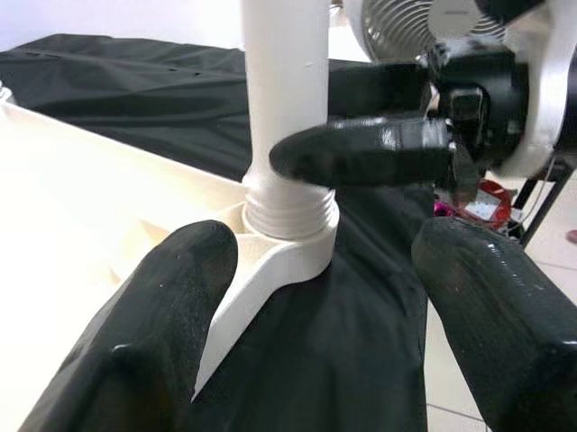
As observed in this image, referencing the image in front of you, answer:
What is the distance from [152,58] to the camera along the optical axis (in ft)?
1.575

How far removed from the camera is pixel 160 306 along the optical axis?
0.061 meters

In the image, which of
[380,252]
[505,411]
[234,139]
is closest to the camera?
[505,411]

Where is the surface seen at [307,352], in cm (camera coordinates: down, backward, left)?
(6.8, -17.9, -0.6)

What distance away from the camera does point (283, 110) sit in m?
0.151

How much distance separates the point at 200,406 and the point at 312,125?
13.0 centimetres

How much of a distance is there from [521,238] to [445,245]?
45.69 inches

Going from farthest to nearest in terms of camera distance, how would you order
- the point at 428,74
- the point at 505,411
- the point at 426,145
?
the point at 428,74, the point at 426,145, the point at 505,411

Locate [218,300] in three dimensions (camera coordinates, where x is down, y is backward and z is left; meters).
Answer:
(0.022, -0.091, 0.019)

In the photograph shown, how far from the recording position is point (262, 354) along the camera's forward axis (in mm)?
177

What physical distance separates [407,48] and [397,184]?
0.439 metres

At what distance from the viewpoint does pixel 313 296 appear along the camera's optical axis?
7.99 inches

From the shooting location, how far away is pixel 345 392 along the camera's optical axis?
16.9 cm

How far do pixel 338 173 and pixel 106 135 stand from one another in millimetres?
260

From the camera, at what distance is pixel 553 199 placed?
93.1 centimetres

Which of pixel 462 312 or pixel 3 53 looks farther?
pixel 3 53

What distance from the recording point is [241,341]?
181 mm

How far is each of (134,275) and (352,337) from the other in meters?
0.140

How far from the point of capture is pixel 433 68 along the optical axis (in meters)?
0.163

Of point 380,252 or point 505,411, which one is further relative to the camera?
point 380,252

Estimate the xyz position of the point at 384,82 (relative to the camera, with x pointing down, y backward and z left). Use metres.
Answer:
(-0.067, -0.191, -0.046)

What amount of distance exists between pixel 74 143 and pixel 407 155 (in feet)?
0.801
